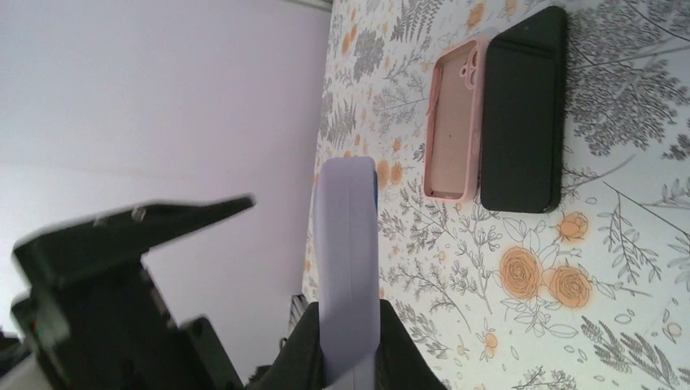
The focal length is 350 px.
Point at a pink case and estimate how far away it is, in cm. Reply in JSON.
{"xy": [453, 127], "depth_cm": 34.6}
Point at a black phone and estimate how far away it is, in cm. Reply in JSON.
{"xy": [523, 119], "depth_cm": 26.3}
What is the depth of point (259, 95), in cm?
80.7
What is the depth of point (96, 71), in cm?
69.3
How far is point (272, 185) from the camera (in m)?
0.849
